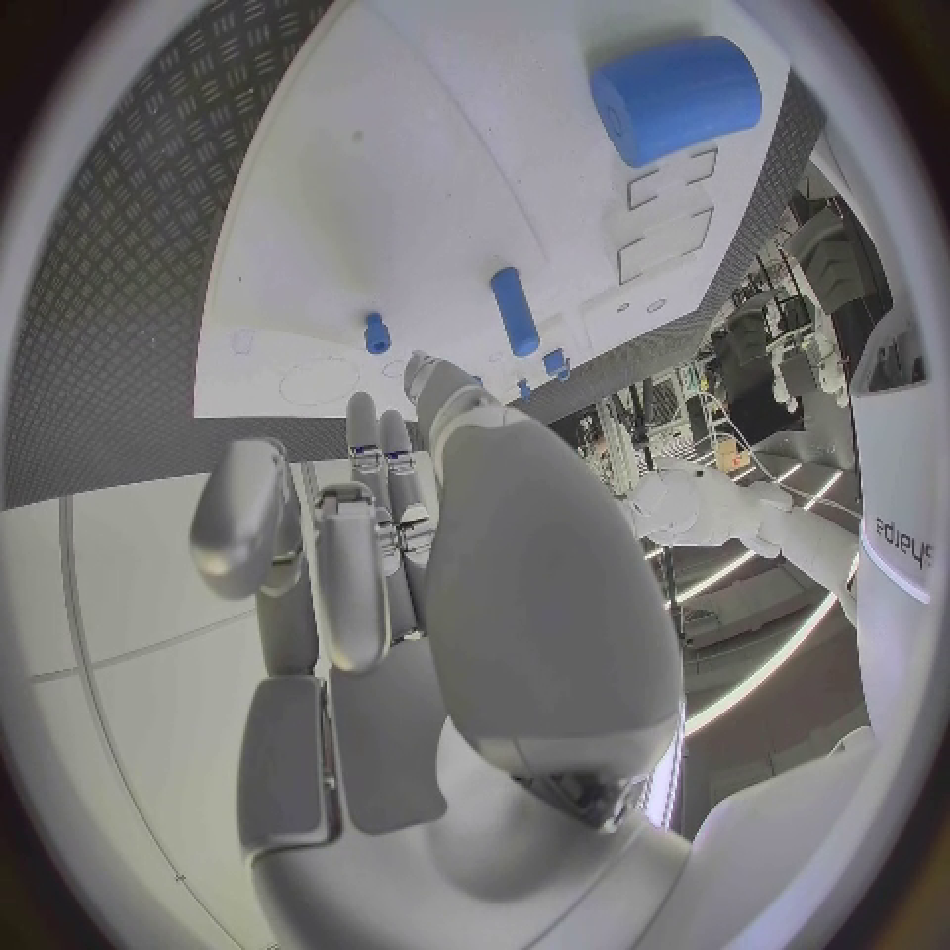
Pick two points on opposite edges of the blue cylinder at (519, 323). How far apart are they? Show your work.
Real size ≈ 4.1 cm
Opposite edges: (502, 269), (529, 354)
Size in pixels = sqrt((529 - 502)^2 + (354 - 269)^2) = 89 px
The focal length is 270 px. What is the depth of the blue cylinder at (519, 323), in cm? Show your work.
Depth = focal length * real size / size in pixels = 270 * 4.1 / 89 = 12.4 cm
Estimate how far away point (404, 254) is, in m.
0.101
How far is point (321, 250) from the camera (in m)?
0.082
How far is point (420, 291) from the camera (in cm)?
12.7
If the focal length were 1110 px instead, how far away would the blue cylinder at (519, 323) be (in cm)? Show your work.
Depth = focal length * real size / size in pixels = 1110 * 4.1 / 89 = 51.1 cm
